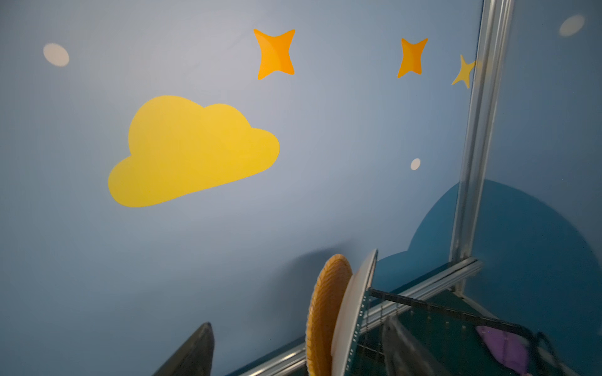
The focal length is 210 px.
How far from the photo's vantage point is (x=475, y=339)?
0.510 metres

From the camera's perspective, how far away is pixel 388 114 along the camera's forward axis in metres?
0.405

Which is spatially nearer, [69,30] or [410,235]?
[69,30]

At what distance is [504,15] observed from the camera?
0.387m

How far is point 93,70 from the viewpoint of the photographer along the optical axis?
25.0cm

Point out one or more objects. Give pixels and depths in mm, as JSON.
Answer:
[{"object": "orange-patterned plate", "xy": [325, 308], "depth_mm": 284}]

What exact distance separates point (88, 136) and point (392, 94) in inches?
18.66

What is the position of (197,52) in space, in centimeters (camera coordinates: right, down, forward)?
(-13.0, -19.1, 27.7)

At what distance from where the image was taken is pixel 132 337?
0.376 m

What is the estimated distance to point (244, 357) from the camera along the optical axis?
1.597 ft

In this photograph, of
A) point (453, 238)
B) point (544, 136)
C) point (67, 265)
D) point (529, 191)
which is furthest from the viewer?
point (453, 238)

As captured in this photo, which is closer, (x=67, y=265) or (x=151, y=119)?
(x=151, y=119)

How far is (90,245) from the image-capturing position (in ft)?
1.007

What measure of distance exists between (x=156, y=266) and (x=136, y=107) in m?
0.227

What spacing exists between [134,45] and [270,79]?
0.169 meters

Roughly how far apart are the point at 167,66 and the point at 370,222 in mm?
445

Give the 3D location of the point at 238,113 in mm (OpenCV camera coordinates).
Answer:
(-87, -133, 317)

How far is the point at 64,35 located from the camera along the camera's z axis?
0.233 metres
